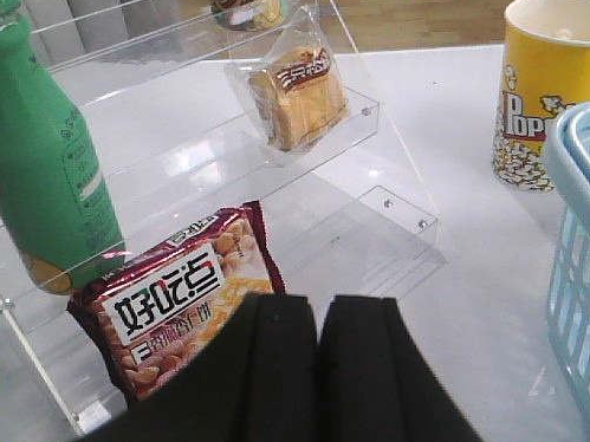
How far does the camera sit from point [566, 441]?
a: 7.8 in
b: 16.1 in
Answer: b: 16.1 in
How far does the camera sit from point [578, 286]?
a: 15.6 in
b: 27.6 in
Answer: a: 15.6 in
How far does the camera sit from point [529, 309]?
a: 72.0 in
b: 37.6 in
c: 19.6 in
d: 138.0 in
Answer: c: 19.6 in
